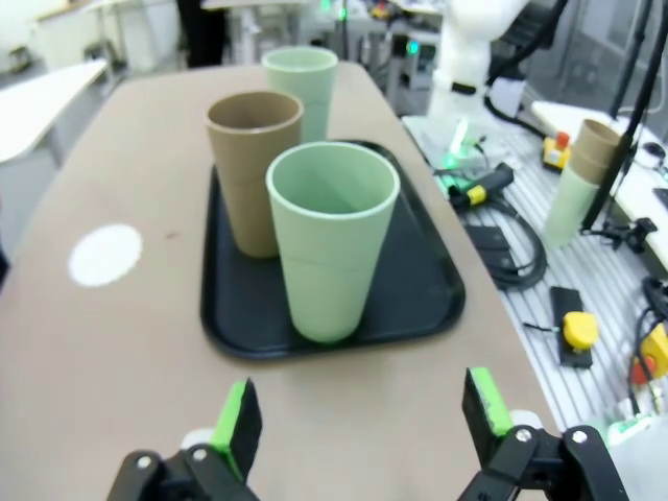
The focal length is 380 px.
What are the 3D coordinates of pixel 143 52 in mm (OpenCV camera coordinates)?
(-1810, -1947, 2958)

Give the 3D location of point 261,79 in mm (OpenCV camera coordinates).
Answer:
(-153, -376, 743)

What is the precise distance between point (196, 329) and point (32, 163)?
255.7 cm

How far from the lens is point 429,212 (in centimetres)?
47.2

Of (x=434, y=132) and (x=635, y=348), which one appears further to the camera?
(x=434, y=132)

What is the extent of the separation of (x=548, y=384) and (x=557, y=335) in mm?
88

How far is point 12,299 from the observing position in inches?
13.44

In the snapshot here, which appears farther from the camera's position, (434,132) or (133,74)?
(133,74)

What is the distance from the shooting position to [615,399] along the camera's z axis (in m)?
0.434

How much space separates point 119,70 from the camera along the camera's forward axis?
304.0cm

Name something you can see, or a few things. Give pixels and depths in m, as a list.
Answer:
- black tray [422,302]: 0.377 m
- brown cup [254,167]: 0.310 m
- tabletop [125,355]: 0.316 m

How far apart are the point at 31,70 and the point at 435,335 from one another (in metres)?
5.194

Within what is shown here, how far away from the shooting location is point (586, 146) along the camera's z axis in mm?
516

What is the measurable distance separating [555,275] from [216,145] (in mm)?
601

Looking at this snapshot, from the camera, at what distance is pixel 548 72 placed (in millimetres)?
3016

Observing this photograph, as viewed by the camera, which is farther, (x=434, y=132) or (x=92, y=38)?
(x=92, y=38)

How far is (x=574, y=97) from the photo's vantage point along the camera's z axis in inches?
111.95

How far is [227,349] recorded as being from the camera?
0.320 metres
